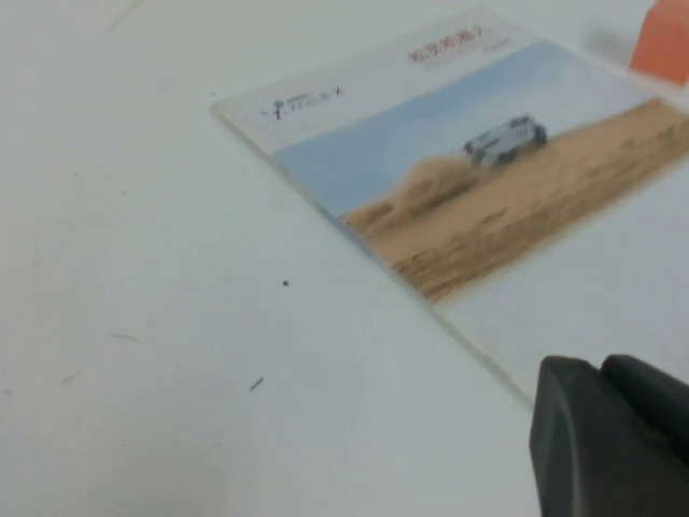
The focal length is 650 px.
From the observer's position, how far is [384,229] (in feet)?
0.979

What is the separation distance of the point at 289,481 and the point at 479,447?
2.61 inches

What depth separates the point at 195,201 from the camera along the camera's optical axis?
0.307 metres

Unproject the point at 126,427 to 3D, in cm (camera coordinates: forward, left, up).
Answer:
(22.7, 7.3, -5.5)

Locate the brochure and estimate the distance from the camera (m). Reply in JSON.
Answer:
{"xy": [484, 183], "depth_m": 0.325}

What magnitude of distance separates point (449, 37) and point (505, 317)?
9.21 inches

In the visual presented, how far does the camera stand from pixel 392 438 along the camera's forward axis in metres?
0.227

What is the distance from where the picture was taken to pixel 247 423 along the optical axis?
0.229m

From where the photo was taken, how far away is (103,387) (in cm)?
23.7

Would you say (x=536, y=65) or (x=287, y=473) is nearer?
(x=287, y=473)

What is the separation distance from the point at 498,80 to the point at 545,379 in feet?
1.035

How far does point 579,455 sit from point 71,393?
21.7 cm

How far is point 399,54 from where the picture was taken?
408 millimetres

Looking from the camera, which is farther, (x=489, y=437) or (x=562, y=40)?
(x=562, y=40)

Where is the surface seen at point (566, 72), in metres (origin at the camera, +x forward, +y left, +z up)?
(0.401, -0.140, 0.119)

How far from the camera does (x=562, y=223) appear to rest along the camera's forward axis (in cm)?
30.6

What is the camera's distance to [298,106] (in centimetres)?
36.4

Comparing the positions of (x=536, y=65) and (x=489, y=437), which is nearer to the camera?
(x=489, y=437)
